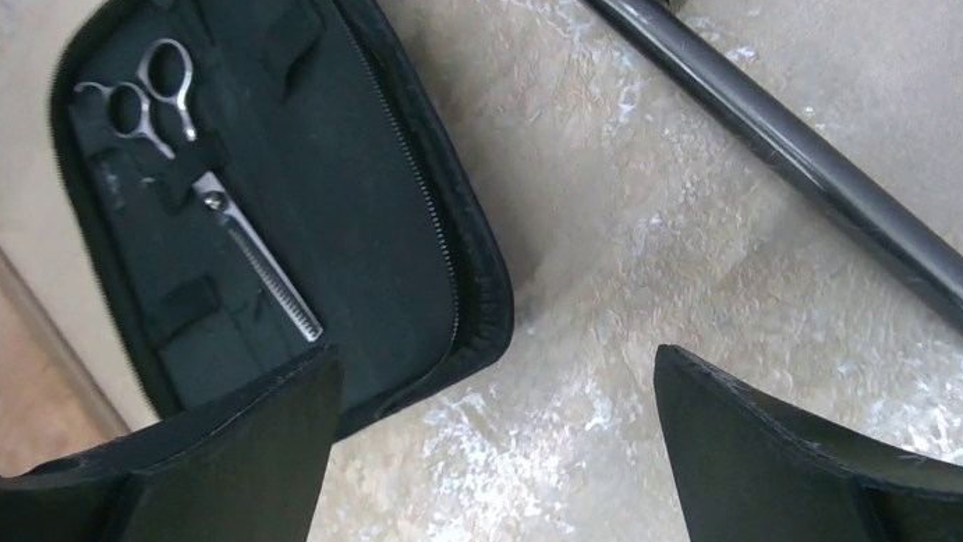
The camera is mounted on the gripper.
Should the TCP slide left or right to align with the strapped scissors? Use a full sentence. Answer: To line up with the strapped scissors, the gripper must shift left.
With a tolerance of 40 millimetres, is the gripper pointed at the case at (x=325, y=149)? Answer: No.
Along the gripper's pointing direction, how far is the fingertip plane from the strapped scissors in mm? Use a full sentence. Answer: Only counting the approach direction, the strapped scissors are forward of the fingertip plane by 110 millimetres.
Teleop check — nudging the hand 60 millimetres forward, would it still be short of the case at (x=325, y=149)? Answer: Yes.
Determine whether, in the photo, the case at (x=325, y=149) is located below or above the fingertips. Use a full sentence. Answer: In the photo, the case at (x=325, y=149) is above the fingertips.
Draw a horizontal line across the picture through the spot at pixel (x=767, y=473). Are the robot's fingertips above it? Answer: Yes.
